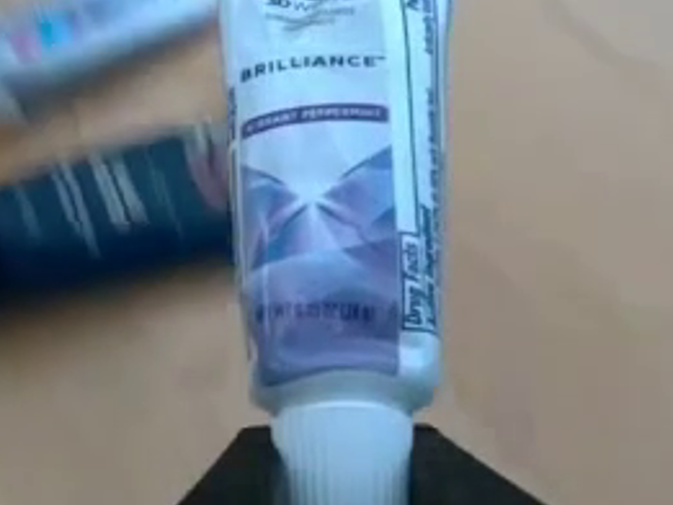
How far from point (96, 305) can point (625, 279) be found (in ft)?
0.403

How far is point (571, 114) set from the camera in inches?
8.68

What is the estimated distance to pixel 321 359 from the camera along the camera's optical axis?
95 millimetres

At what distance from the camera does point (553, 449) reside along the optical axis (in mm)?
176

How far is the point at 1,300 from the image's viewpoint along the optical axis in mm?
181

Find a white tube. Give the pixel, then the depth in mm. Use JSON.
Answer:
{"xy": [331, 199], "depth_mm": 101}

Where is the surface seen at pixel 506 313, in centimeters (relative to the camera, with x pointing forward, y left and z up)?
(19.3, -3.8, -1.4)

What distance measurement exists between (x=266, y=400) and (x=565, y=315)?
11.2 cm

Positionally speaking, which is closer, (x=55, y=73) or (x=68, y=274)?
(x=68, y=274)

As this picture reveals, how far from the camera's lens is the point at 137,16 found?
0.749 ft

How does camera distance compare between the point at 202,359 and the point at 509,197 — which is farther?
the point at 509,197

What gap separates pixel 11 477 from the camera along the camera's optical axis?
6.87 inches

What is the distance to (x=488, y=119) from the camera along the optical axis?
8.68 inches

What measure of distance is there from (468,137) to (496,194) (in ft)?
0.060

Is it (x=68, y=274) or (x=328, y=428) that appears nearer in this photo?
(x=328, y=428)

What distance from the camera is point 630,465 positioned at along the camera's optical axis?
17.4 centimetres

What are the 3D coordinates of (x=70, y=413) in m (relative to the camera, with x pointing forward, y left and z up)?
(0.182, 0.060, -0.037)
